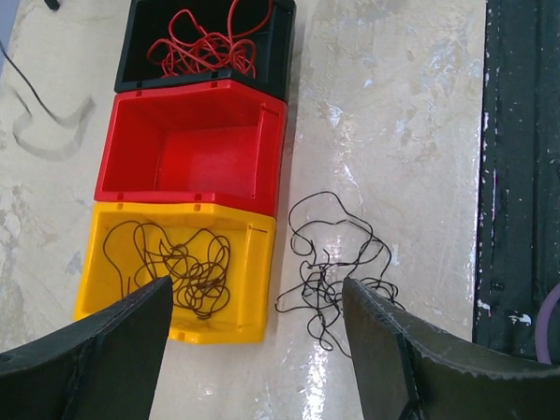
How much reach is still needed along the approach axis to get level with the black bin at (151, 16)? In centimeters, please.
38.3 centimeters forward.
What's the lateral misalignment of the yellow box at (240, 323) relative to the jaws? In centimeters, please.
2.4 centimeters to the left or so.
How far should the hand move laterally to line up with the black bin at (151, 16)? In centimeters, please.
About 13.5 centimeters to the left.
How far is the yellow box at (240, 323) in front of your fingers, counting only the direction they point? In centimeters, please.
About 7.6 centimeters, forward only.
